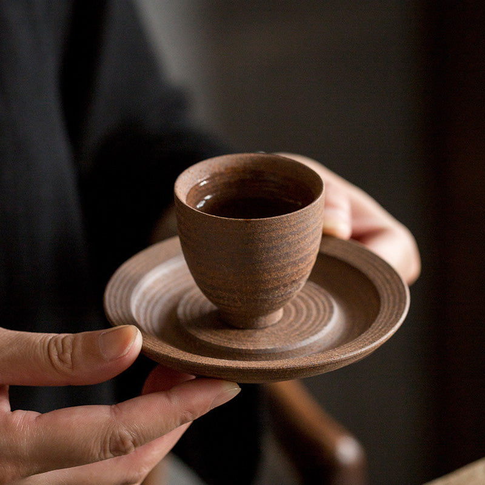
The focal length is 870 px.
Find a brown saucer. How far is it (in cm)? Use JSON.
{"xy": [276, 350], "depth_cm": 33.1}
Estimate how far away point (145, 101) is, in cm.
44.4
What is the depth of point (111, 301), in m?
0.340
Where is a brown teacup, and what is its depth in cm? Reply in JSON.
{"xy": [250, 232], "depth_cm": 30.9}
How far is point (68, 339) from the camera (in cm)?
29.4
